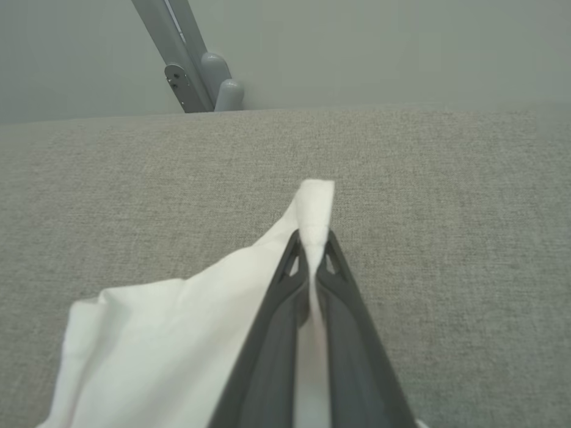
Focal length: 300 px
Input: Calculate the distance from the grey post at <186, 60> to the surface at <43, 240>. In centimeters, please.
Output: Estimated: 41.0 cm.
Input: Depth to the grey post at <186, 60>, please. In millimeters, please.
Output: Close to 479 mm.
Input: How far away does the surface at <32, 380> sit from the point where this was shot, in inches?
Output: Around 4.8 in.
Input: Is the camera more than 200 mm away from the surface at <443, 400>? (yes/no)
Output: No
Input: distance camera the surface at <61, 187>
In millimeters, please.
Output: Roughly 184 mm.
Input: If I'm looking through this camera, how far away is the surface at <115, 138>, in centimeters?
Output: 21.1 cm, roughly.
